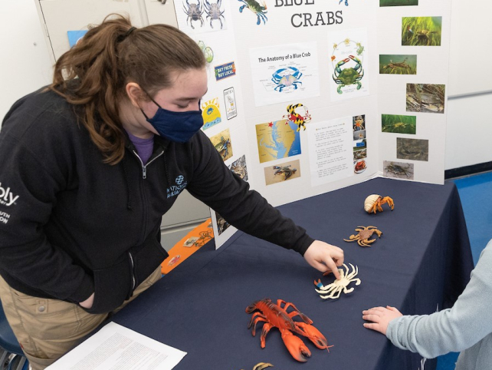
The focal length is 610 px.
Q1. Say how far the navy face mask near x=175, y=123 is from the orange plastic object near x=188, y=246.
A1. ~2.3 ft.

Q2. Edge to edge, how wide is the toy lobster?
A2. ~0.4 ft.

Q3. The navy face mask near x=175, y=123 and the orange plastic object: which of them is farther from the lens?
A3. The orange plastic object.

